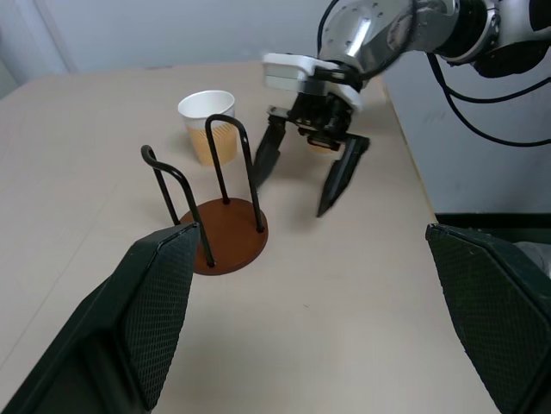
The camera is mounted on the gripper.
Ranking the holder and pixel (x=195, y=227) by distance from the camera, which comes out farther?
the holder

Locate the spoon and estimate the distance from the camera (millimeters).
not in this picture

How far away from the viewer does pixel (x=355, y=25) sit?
302 millimetres

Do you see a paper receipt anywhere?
no

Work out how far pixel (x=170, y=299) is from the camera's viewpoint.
80 millimetres

